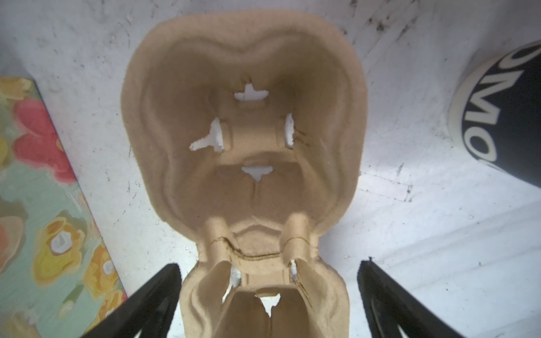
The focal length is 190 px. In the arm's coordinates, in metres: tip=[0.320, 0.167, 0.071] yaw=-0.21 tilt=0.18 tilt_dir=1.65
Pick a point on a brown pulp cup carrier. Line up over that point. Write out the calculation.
Brown pulp cup carrier: at (256, 226)
Spot straight below the gripper: (266, 254)
Error right in the image ~ -0.006 m
Error up in the image ~ 0.014 m
Image right, in the arm's axes = (cos(yaw), sin(yaw)) = (cos(-0.21), sin(-0.21)) = (0.978, -0.208)
Image up, in the arm's axes = (-sin(yaw), cos(yaw)) = (0.208, 0.978)
Move = error right * image right + error up * image up = -0.006 * (0.978, -0.208) + 0.014 * (0.208, 0.978) = (-0.003, 0.015) m
Target = tip + move = (0.320, 0.167) + (-0.003, 0.015) = (0.317, 0.182) m
Distance to move = sqrt((-0.003)**2 + 0.015**2) = 0.015 m
Lined up before the move (within 0.02 m)? 0.015 < 0.02, so yes
